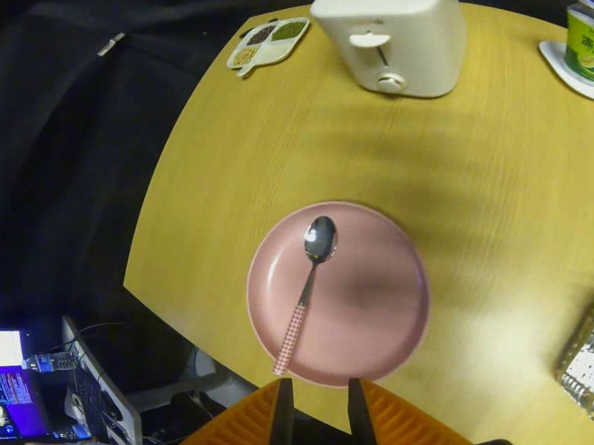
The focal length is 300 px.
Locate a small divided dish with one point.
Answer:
[268,43]

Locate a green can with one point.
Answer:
(589, 43)

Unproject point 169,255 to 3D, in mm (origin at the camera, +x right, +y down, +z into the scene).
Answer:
(-227, 58, 489)

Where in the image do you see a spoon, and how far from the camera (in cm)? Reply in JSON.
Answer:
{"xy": [307, 288], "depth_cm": 32.9}

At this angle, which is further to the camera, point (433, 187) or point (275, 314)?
point (275, 314)

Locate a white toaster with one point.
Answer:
[391, 30]

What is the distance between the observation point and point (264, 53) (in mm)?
473

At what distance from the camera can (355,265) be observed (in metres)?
0.306

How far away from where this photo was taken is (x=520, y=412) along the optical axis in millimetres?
169

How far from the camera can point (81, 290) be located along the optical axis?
84.2 centimetres

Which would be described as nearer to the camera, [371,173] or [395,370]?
[395,370]

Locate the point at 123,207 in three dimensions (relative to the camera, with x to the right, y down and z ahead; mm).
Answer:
(-593, -84, 900)

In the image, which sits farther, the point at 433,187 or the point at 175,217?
the point at 175,217

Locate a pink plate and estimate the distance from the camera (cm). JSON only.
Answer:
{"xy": [369, 311], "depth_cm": 28.6}

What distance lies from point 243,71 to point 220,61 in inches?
6.23

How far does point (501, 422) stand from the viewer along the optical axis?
6.95 inches

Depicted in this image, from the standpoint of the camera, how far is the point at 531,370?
180 mm

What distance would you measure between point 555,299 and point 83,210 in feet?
3.724

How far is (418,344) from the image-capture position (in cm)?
23.8

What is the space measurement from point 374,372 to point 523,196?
0.850ft

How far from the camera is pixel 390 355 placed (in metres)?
0.258

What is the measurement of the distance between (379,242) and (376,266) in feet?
0.095
